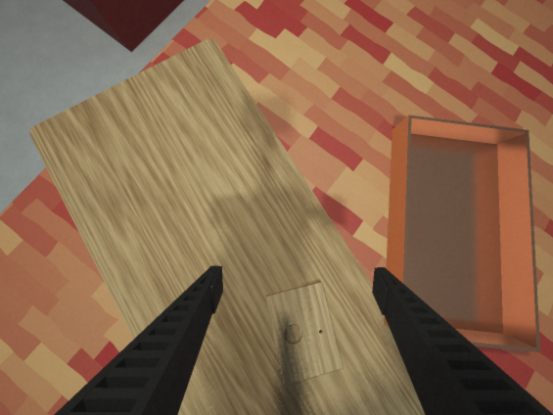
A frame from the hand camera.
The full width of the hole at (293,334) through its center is 2.2 centimetres.
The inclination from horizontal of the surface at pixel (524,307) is 90°.
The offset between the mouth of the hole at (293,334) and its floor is 0.6 centimetres.
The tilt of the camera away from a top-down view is 5°.
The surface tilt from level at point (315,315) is 0°.
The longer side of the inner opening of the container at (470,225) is 25.1 centimetres.
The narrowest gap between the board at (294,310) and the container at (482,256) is 6.4 centimetres.
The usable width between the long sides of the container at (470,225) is 14.8 centimetres.
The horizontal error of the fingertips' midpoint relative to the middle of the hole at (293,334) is 9.2 centimetres.
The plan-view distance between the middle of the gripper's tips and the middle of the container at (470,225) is 21.6 centimetres.
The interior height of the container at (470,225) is 4.8 centimetres.
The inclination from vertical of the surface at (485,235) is 90°.
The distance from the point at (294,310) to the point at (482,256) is 25.7 centimetres.
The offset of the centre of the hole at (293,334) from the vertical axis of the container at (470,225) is 24.2 centimetres.
